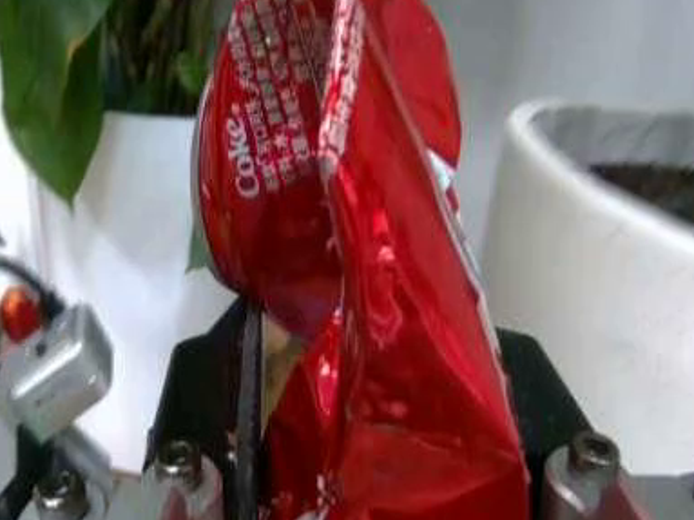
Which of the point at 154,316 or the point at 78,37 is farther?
the point at 154,316

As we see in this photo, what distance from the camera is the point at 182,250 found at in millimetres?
714

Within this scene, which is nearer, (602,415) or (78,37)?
(602,415)

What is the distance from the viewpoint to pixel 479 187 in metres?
0.88

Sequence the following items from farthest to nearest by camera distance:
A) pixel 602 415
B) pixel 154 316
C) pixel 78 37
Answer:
pixel 154 316 → pixel 78 37 → pixel 602 415

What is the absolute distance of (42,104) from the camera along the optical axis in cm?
54.5

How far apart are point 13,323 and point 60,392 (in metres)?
0.75

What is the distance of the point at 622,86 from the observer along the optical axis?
774 mm

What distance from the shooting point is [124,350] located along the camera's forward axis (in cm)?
75.3

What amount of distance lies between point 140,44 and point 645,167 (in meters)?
0.57

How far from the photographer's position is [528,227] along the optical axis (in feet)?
1.21

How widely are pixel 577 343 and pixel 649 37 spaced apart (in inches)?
21.46

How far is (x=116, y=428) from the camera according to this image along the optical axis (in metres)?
0.80

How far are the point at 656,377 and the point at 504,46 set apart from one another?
0.65 meters

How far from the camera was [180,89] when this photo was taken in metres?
0.77

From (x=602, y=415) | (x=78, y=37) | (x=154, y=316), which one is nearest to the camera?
(x=602, y=415)

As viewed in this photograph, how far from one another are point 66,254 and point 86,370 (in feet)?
1.62

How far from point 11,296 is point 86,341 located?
2.502 ft

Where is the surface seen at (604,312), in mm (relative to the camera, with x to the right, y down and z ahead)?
(125, 20, 301)

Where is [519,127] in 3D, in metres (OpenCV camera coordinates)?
(0.109, -0.063, 0.398)

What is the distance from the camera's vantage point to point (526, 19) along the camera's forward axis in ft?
2.77

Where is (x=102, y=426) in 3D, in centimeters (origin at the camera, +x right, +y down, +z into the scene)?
(-34.8, 17.7, 79.5)

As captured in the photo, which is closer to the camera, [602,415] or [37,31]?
[602,415]
